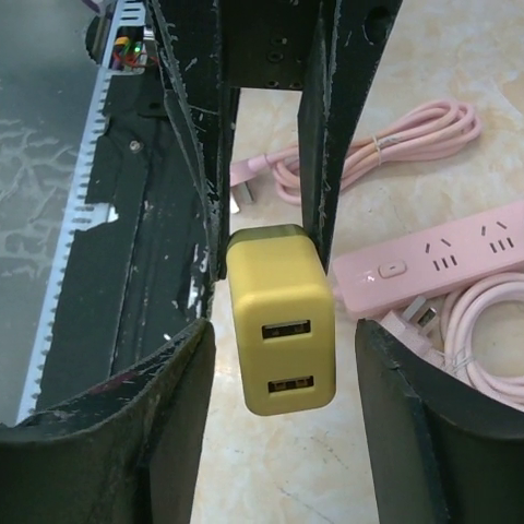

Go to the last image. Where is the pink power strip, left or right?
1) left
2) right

2

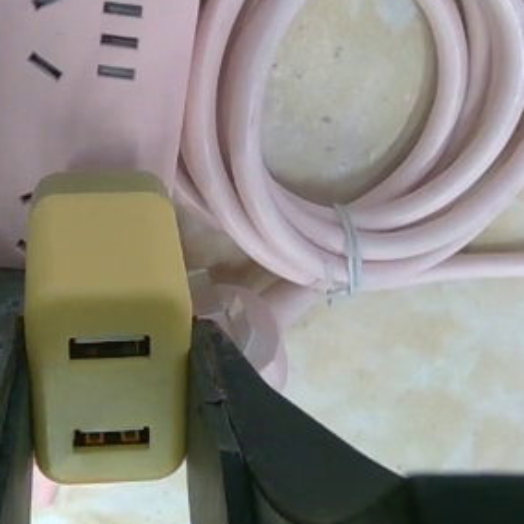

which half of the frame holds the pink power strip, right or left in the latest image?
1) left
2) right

1

